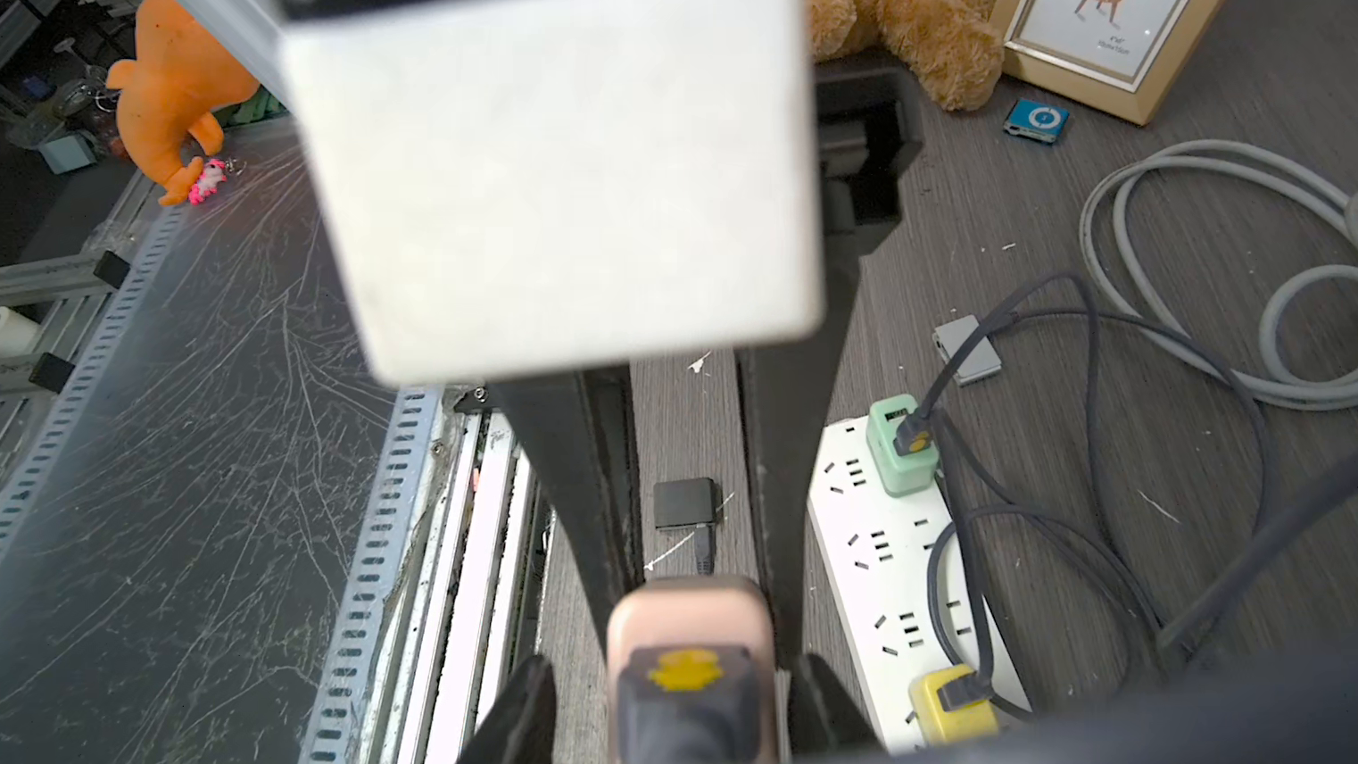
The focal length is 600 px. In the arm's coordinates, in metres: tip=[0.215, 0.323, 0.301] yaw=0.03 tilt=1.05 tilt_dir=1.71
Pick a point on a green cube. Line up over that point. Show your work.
Green cube: pixel (901, 444)
Where the gripper would land: (685, 681)
Error right in the picture: about 0.076 m
Error up in the picture: about 0.118 m
Picture right, in the arm's axes = (cos(yaw), sin(yaw)) = (cos(0.03), sin(0.03)) = (1.000, 0.030)
Picture up, in the arm's axes = (-sin(yaw), cos(yaw)) = (-0.030, 1.000)
Move = error right * picture right + error up * picture up = 0.076 * (1.000, 0.030) + 0.118 * (-0.030, 1.000) = (0.072, 0.120) m
Goal = tip + move = (0.215, 0.323) + (0.072, 0.120) = (0.287, 0.443) m
Length of the move = sqrt(0.072^2 + 0.120^2) = 0.140 m
Lined up before the move (within 0.02 m)? 0.140 >= 0.02, so no
